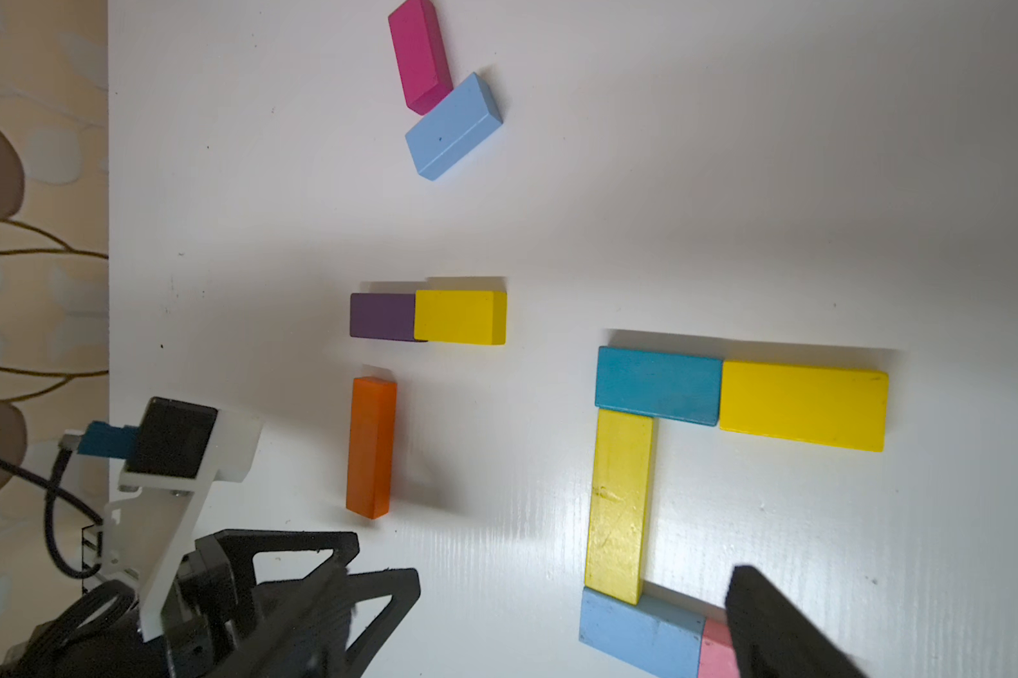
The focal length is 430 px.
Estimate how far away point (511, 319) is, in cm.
25.6
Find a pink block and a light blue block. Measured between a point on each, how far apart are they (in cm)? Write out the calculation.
Pink block: at (413, 20), depth ~ 27.2 cm
Light blue block: at (464, 117), depth ~ 25.5 cm
Difference across the image ~ 7.4 cm
Depth difference = 27.2 - 25.5 = 1.7 cm
Straight-line distance = sqrt(difference across the image**2 + depth difference**2) = sqrt(7.4**2 + 1.7**2) = 7.6 cm
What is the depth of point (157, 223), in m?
0.441
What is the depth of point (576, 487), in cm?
24.0
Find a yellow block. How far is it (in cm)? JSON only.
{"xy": [825, 406], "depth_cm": 17.7}
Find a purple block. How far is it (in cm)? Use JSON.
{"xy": [383, 312], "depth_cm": 28.9}
